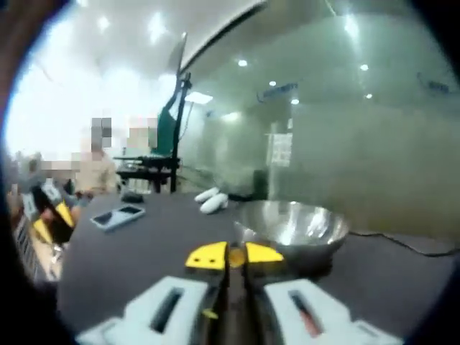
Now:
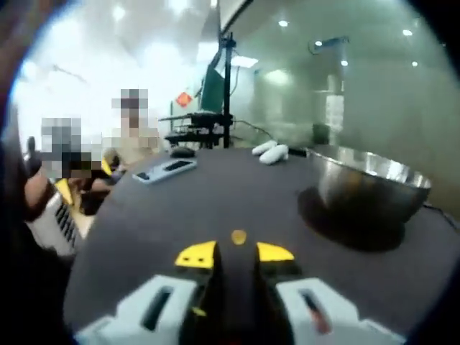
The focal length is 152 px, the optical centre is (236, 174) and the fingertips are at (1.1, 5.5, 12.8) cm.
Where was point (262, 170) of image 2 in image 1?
[203, 219]
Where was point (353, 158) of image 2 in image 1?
[277, 211]
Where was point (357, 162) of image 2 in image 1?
[281, 215]
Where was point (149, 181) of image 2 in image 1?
[104, 227]
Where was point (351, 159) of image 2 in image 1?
[276, 212]
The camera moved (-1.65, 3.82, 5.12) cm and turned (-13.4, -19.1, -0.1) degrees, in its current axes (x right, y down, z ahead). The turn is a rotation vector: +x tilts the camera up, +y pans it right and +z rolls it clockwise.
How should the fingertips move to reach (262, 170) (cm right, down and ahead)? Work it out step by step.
Same point in image 1: (203, 219)
Lens distortion: too large to triangulate
Depth by eye ~ 38.1 cm
Right of the camera = (x - centre x) * depth / focal length = (262 - 236) * 38.1 / 152 = 6.5 cm
Down from the camera = (y - centre y) * depth / focal length = (170 - 174) * 38.1 / 152 = -1.0 cm
From the fingertips = (right, down, depth) - fingertips = (6.5, -1.0, 38.1) - (1.1, 5.5, 12.8) = (5.4, -6.5, 25.3) cm
Would the fingertips close on that exact spot? no
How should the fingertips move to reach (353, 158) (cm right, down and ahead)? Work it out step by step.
Same point in image 1: (277, 211)
Lens distortion: too large to triangulate
Depth by eye ~ 21.7 cm
Right of the camera ~ 21.4 cm
Down from the camera ~ -2.9 cm
From the fingertips = (right, down, depth) - fingertips = (21.4, -2.9, 21.7) - (1.1, 5.5, 12.8) = (20.3, -8.4, 8.9) cm
Would the fingertips close on that exact spot? no
